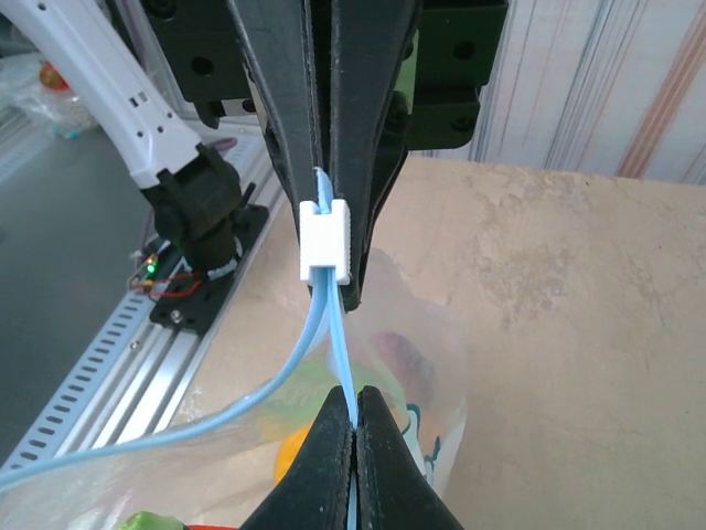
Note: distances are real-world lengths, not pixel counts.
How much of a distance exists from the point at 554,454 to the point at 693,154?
50.1 cm

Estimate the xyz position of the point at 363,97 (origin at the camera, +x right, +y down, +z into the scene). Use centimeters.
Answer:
(0.3, -3.5, 9.3)

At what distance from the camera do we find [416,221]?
0.560 m

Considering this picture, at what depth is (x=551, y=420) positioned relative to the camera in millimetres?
385

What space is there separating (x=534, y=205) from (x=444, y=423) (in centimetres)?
32.6

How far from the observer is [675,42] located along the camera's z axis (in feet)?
1.690

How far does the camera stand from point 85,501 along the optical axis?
0.363 meters

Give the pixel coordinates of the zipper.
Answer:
(331,332)

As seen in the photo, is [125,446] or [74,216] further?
[74,216]

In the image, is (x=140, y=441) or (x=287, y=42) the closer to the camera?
(x=287, y=42)

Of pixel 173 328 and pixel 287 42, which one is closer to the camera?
pixel 287 42

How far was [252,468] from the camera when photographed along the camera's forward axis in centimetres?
37.3

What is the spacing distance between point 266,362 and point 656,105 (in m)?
0.596

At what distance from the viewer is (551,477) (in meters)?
0.355

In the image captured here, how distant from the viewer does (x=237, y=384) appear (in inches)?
16.77

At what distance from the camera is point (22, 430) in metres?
0.408

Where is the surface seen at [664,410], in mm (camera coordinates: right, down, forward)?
(281, 132, 385)

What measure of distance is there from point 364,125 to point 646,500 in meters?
0.403
